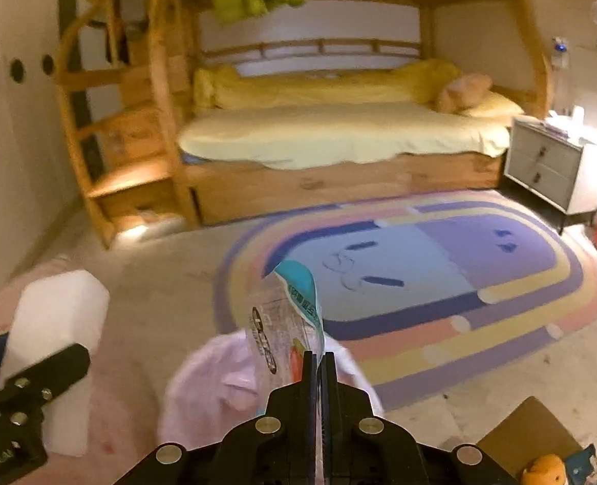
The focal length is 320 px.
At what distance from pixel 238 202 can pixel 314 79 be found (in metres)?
1.50

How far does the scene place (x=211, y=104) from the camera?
5.929 ft

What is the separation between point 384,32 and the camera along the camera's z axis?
218.6 centimetres

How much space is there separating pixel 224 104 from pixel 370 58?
1336 millimetres

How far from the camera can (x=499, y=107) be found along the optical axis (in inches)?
56.91

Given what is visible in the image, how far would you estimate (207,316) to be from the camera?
33.66 inches

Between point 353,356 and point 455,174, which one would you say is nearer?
point 353,356

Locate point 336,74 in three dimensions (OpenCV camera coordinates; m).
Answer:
(0.286, -1.404, 2.345)

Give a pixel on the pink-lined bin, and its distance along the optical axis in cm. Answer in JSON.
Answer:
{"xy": [206, 398], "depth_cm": 39.8}

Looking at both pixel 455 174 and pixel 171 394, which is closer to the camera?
pixel 171 394

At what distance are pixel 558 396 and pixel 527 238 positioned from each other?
2.433 ft

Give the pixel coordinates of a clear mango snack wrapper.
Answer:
[288,332]

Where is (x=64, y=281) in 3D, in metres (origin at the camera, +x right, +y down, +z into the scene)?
(-0.139, 0.017, 0.148)

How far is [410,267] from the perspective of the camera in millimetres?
952

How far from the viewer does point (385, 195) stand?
1364mm

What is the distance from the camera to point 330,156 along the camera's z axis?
4.020 feet

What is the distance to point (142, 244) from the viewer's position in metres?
1.27

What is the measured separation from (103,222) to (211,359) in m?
1.21

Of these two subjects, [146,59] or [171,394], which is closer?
[171,394]
